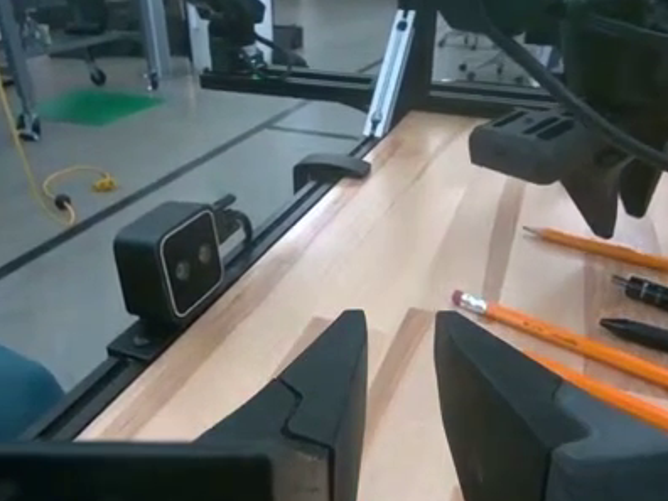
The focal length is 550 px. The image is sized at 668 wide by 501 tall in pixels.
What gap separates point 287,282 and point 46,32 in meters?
4.07

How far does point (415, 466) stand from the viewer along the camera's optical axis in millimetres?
206

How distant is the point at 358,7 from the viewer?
525.6 centimetres

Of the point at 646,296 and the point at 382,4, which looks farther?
the point at 382,4

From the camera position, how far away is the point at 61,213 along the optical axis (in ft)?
7.54

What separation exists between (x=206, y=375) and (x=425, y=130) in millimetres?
397

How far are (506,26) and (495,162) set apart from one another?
7.5 cm

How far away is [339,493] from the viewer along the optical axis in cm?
6.3

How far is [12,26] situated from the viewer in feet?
9.91

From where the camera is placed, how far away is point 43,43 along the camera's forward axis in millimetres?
3553

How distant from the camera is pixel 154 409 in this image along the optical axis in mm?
230

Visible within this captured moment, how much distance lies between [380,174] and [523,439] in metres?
0.40

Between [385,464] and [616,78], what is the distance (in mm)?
208

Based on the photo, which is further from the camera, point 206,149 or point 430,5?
point 206,149

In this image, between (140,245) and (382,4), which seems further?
(382,4)

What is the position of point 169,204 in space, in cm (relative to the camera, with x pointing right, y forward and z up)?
(-8.1, 27.3, 2.3)

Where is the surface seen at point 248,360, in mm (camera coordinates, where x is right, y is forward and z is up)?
(-39, 256, -51)

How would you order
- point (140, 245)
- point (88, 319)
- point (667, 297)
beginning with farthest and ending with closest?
point (88, 319), point (667, 297), point (140, 245)

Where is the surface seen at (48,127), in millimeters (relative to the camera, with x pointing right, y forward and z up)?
(-1722, 3307, 743)

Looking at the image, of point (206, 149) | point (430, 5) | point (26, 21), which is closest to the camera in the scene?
point (430, 5)

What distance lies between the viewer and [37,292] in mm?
1795

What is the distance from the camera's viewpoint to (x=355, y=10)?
17.002ft

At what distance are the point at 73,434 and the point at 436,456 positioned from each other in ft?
0.46
